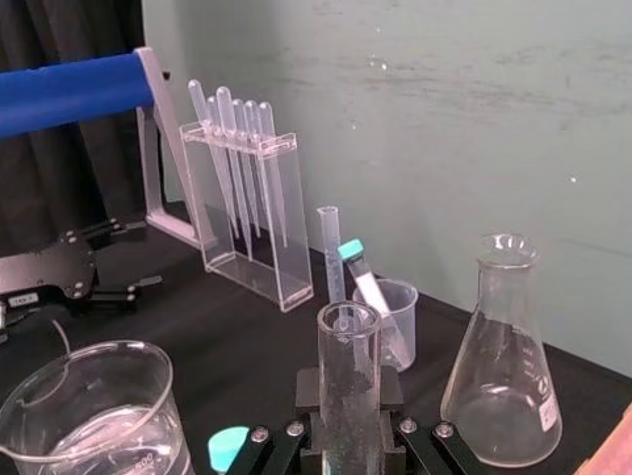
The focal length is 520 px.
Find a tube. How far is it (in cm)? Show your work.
Location: (342, 417)
Endpoints: (319, 395), (379, 395)
Apparent size = 379 − 319 = 60 px
Physical size ≈ 1.7 cm
Depth = focal length × physical size ÷ apparent size = 520 × 1.7 ÷ 60 = 14.7 cm
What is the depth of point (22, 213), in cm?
113.1
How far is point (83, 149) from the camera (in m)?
1.084
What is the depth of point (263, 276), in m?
0.631
